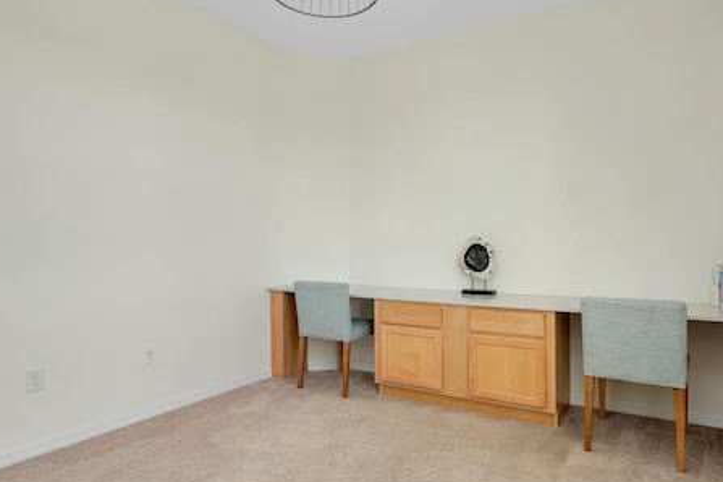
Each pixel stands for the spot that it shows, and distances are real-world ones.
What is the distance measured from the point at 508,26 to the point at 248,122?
6.75 feet

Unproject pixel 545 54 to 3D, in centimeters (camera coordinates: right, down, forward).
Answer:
(127, -128, 319)

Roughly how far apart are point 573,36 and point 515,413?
248 centimetres

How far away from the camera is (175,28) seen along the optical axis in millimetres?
3326

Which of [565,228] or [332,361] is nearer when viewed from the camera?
[565,228]

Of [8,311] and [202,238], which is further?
[202,238]

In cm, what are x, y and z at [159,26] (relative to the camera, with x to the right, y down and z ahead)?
(-126, -136, 323)

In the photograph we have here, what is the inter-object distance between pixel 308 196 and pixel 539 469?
277 centimetres

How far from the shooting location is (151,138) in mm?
3172

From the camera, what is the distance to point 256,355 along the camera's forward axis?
3.81 meters

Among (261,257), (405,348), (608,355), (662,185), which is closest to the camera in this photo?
(608,355)

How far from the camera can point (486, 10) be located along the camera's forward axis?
10.6ft

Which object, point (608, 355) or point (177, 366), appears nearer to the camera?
point (608, 355)

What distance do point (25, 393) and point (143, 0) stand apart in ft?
7.69

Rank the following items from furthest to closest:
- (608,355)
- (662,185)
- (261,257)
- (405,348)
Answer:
(261,257) > (405,348) > (662,185) > (608,355)

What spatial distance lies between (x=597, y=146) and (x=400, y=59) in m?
1.76

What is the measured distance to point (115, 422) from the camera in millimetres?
2936

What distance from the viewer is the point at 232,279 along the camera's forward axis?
3.66m

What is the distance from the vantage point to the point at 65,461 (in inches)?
99.6

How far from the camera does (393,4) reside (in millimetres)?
3213

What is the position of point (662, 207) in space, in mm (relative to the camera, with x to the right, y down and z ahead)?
(1840, -204, 2734)

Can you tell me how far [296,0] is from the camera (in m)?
3.29

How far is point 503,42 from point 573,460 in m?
2.75
